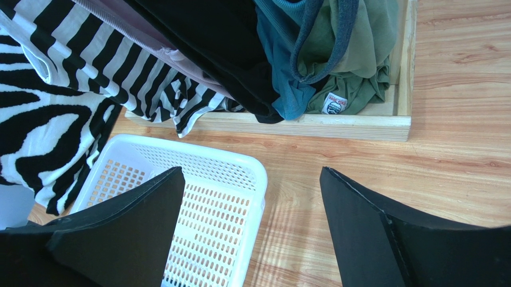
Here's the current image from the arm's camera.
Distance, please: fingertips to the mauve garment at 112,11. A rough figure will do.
219 millimeters.
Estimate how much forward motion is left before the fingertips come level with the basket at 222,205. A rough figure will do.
118 millimeters.
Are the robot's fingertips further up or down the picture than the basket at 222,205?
Up.
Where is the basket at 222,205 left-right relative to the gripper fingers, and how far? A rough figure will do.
51 millimeters left.
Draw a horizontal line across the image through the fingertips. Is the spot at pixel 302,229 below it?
Yes.
